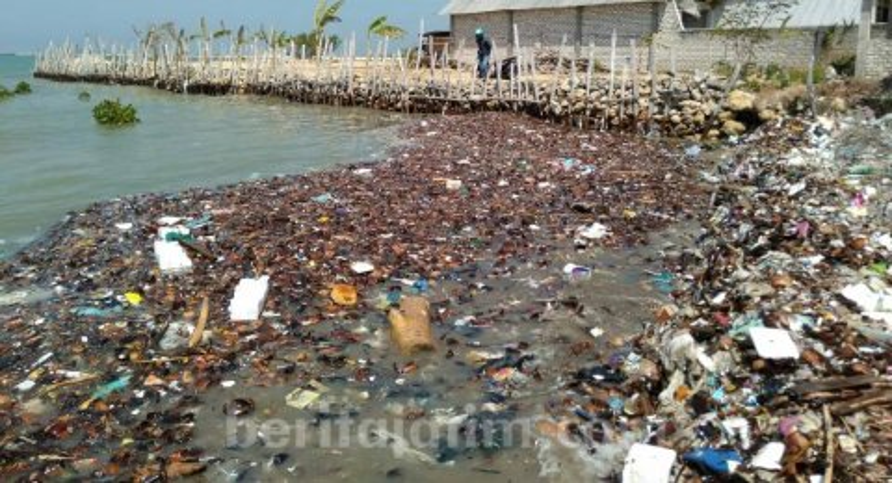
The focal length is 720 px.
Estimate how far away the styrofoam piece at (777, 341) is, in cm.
366.2
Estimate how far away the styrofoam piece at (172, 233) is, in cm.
695.1
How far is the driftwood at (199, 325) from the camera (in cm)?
489.1
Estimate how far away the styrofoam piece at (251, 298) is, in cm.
522.3
